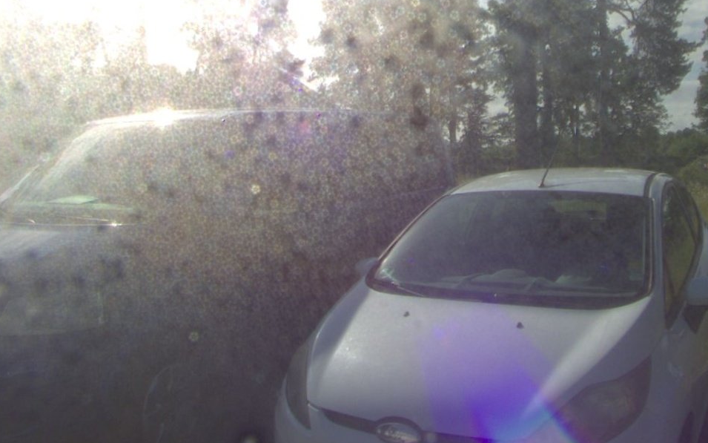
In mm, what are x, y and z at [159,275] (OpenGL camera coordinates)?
(-1004, -265, -3776)

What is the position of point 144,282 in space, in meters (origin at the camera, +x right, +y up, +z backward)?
(-1.07, -0.29, -3.73)

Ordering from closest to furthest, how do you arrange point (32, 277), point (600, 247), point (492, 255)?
1. point (32, 277)
2. point (492, 255)
3. point (600, 247)

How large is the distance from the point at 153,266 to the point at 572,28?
142 feet

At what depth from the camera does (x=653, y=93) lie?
145 ft

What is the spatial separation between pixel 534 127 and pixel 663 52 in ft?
102

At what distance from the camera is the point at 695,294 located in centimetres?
347

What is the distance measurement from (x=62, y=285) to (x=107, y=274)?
0.21 meters

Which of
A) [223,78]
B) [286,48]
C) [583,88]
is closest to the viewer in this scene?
[583,88]

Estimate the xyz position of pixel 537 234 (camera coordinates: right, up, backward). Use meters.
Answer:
(1.19, -0.08, -4.74)

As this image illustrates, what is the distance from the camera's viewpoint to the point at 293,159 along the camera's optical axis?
15.8 feet

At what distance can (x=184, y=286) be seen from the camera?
12.8 ft

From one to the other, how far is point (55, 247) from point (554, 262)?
9.41ft

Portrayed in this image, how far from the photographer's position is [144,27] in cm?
3428

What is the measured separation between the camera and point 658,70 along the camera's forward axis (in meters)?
42.5

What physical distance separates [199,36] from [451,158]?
61.4 metres

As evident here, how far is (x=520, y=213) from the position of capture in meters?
4.53

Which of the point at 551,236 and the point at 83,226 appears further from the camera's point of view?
the point at 551,236

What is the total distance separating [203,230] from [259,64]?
6369cm

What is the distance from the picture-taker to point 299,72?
59.9 m

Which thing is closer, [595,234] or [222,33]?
[595,234]

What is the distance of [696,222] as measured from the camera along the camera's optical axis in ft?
14.2

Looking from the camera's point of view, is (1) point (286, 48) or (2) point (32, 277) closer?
(2) point (32, 277)
